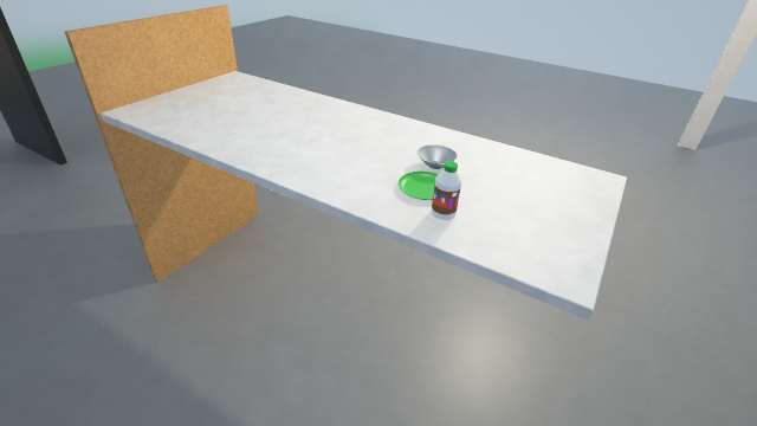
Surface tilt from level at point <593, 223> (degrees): 0
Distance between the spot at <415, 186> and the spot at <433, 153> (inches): 6.8
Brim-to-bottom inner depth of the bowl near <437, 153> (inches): 1.4
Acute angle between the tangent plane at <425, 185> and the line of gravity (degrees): 90
